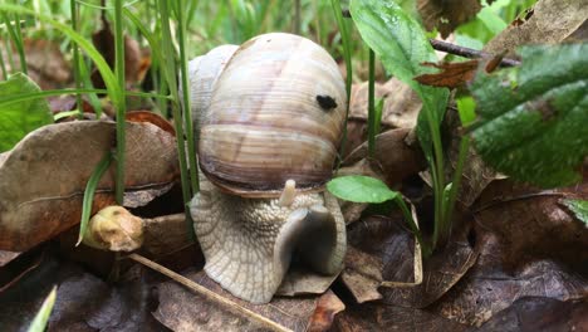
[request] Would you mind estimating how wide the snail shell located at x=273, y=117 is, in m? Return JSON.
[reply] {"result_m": 0.038}
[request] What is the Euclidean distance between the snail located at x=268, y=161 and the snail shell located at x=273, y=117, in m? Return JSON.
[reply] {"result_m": 0.010}
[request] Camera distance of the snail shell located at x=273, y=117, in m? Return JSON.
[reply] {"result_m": 0.190}
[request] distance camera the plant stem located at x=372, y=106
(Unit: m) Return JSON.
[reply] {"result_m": 0.197}
